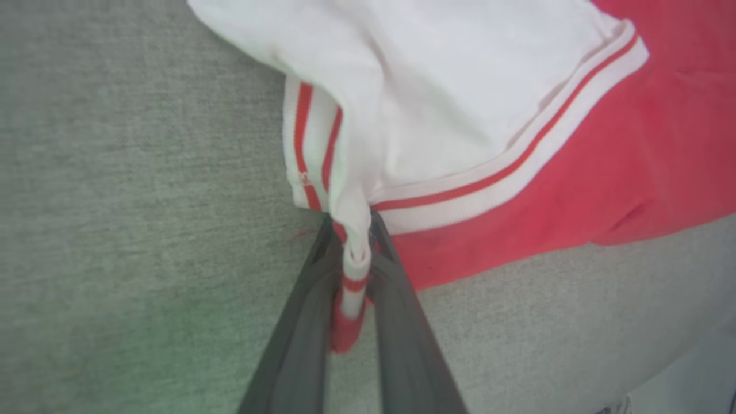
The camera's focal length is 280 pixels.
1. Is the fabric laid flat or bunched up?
bunched up where it's pinched
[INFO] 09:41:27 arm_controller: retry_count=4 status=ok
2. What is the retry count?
4
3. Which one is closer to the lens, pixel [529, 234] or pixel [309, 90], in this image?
pixel [309, 90]
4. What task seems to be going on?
handling a piece of clothing
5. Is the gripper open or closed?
closed on the fabric
